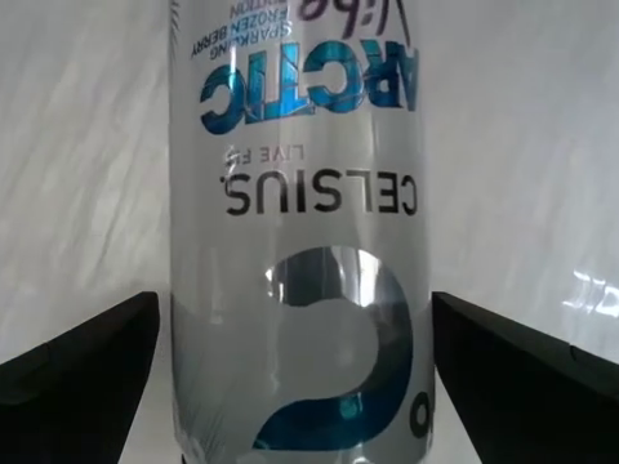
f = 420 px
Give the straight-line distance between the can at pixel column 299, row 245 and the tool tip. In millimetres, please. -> About 35 mm straight-line.
